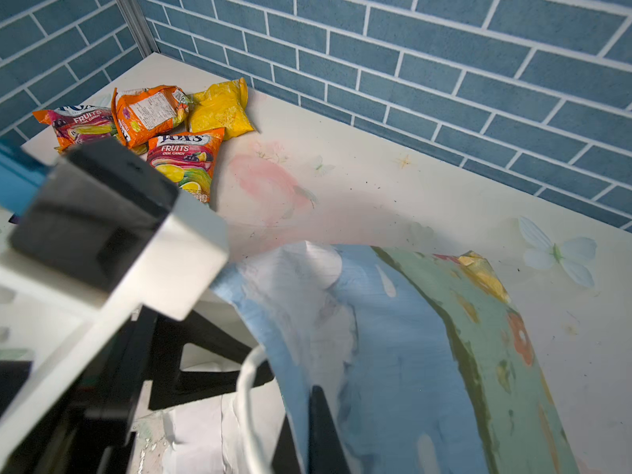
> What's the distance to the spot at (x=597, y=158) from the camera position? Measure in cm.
39.6 cm
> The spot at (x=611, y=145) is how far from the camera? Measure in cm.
37.8 cm
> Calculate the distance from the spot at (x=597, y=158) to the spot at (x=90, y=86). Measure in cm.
94.3 cm
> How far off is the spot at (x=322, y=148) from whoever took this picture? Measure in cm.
49.4 cm
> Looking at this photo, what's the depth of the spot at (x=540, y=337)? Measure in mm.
343 mm
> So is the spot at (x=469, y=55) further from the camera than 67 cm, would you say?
No
